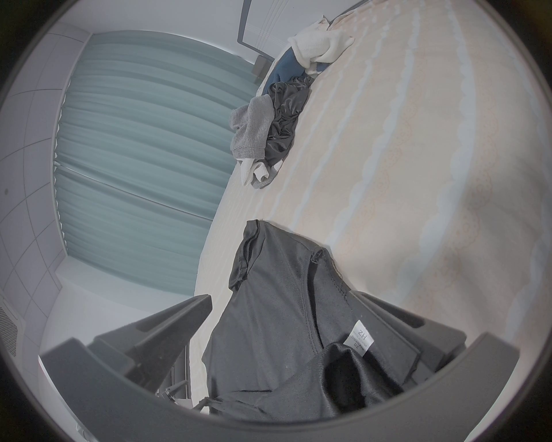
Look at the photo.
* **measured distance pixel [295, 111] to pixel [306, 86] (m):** 0.097
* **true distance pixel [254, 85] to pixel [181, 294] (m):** 3.216
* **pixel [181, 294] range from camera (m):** 2.209
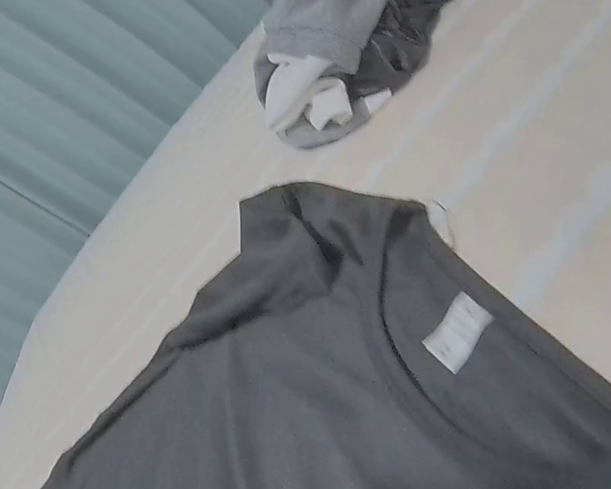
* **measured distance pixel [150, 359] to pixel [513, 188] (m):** 0.354
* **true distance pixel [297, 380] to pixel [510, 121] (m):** 0.207
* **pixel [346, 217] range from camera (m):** 0.274
